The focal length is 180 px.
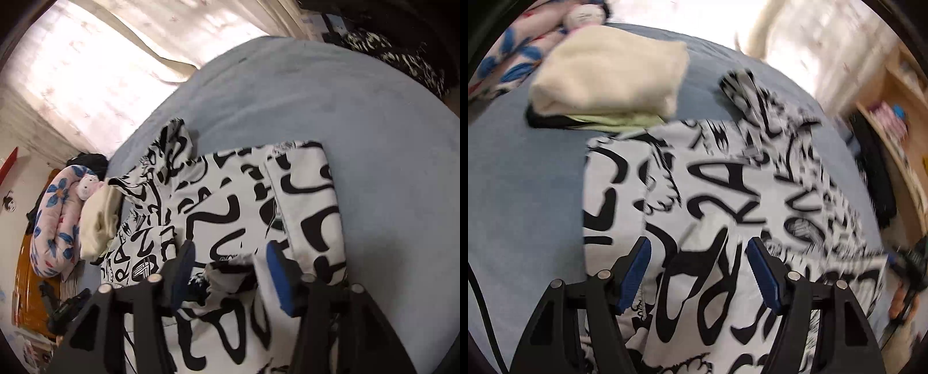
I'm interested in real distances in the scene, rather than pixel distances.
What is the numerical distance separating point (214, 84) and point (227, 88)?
141mm

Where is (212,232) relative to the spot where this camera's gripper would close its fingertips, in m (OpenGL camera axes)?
(-0.027, -0.013, -0.120)

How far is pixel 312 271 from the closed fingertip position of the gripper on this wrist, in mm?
79

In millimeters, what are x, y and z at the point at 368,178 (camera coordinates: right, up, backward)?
(157, 23, -155)

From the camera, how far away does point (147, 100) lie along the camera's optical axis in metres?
0.968

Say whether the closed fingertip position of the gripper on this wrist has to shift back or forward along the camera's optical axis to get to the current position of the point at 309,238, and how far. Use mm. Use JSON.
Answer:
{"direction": "forward", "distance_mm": 28}

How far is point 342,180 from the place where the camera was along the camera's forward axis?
17.3cm

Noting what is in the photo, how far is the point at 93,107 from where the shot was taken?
0.844m

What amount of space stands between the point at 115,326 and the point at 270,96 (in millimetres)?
415

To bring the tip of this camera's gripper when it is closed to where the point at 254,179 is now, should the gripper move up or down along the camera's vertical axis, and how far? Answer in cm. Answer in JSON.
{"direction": "up", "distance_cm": 6.1}

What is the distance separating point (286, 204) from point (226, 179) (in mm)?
117

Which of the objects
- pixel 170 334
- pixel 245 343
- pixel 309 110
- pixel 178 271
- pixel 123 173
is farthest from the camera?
pixel 123 173

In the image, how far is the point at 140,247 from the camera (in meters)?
0.333

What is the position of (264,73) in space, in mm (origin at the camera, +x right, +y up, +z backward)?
(94, 343, -393)

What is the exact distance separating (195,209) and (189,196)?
0.135 feet

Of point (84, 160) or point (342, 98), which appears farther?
point (84, 160)

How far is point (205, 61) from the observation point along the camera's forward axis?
0.851 m

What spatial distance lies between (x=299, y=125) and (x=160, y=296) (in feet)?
0.923

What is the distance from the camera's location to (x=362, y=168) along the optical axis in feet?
0.534

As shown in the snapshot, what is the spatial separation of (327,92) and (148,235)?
433 millimetres

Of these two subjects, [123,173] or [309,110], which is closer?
[309,110]

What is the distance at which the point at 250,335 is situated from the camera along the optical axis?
146 millimetres

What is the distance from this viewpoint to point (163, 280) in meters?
0.073

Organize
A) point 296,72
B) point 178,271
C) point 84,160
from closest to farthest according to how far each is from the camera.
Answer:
1. point 178,271
2. point 296,72
3. point 84,160

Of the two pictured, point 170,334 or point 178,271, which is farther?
point 170,334

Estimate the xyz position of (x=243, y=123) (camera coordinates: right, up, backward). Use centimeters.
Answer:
(2.5, 15.3, -33.8)

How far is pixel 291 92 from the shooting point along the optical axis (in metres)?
0.296
